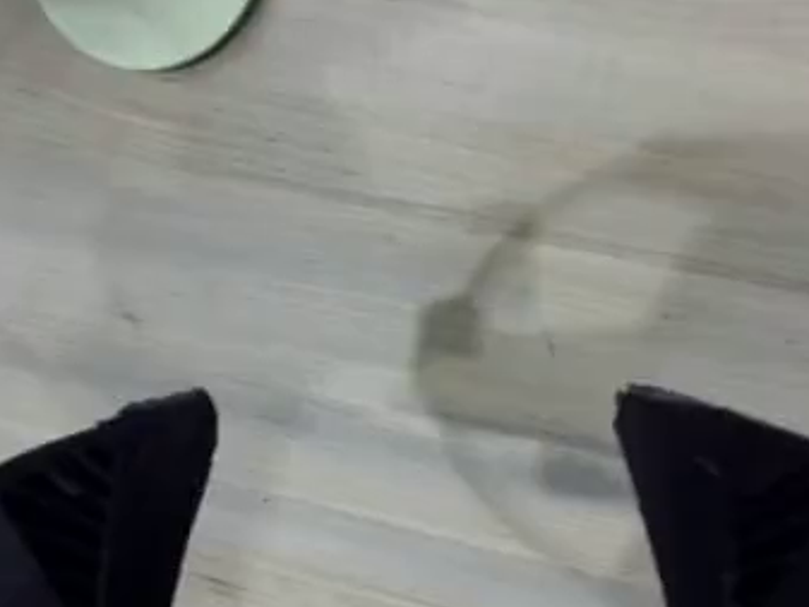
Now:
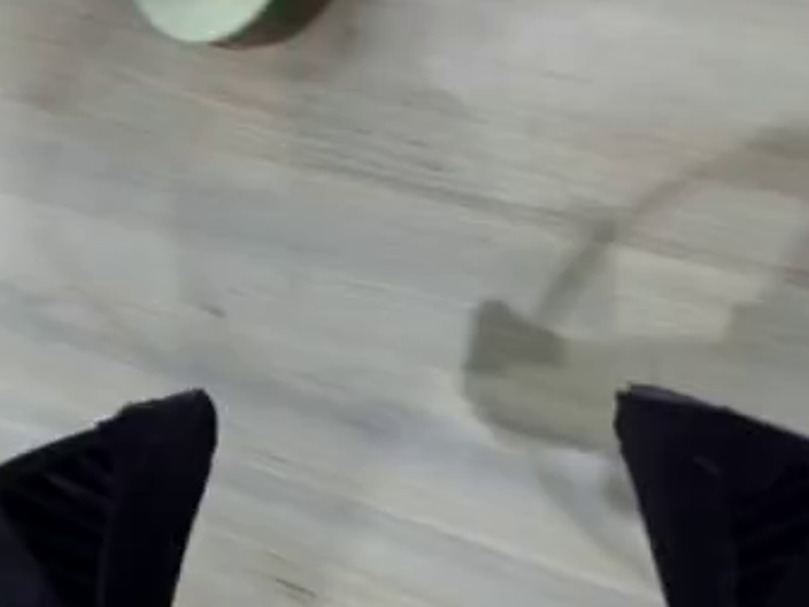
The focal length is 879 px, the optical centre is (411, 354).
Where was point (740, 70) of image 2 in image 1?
[618, 75]
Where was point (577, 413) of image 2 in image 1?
[496, 400]
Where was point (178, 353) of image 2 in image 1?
[99, 361]
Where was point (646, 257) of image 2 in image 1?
[553, 251]
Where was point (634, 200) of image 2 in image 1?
[529, 197]
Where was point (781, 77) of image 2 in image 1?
[654, 81]
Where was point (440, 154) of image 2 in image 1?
[347, 160]
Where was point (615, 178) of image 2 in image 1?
[511, 177]
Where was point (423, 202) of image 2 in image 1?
[332, 206]
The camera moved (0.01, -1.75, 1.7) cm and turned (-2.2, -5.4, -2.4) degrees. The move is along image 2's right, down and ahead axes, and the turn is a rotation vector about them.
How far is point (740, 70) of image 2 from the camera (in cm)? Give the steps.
Same point in image 1: (618, 75)
Lens distortion: small
Corrected for the turn = (618, 75) rotated by (2.2, 5.4, 2.4) degrees = (724, 40)
Parallax in y = 40 − 70 = -30 px
Pixels from centre = 40 − 354 = -314 px
Depth = (focal length × move down − pixels from centre × move ahead) ÷ parallax = (879 × (-1.75) − (-314) × 1.7) ÷ (-30) = (-1538.25 − (-533.8)) ÷ (-30) = -1004.45 ÷ (-30) = 33.5 cm
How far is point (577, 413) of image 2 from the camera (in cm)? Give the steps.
Same point in image 1: (496, 400)
Lens distortion: small
Corrected for the turn = (496, 400) rotated by (2.2, 5.4, 2.4) degrees = (579, 372)
Parallax in y = 372 − 413 = -41 px
Pixels from centre = 372 − 354 = 18 px
Depth = (focal length × move down − pixels from centre × move ahead) ÷ parallax = (879 × (-1.75) − 18 × 1.7) ÷ (-41) = (-1538.25 − 30.6) ÷ (-41) = -1568.85 ÷ (-41) = 38.3 cm
